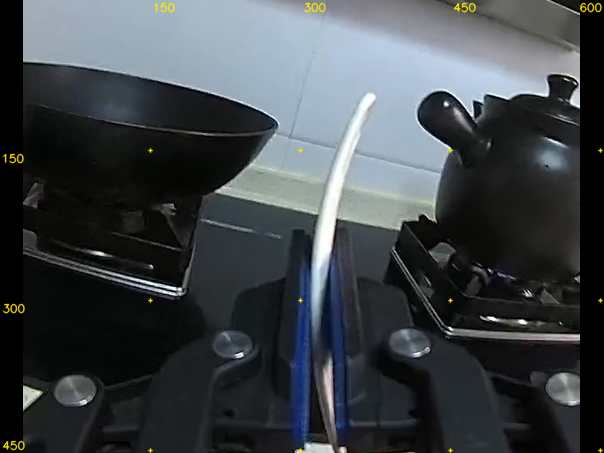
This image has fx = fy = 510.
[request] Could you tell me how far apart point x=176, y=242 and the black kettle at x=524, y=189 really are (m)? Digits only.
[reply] 0.337
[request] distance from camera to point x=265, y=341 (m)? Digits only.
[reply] 0.094
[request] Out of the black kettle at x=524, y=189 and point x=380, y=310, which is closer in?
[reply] point x=380, y=310
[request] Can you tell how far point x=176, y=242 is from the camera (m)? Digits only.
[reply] 0.437
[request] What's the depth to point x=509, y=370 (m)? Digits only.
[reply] 0.452
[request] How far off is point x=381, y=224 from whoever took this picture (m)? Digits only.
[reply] 0.782
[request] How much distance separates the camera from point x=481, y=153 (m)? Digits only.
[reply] 0.489
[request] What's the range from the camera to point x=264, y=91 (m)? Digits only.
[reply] 0.749
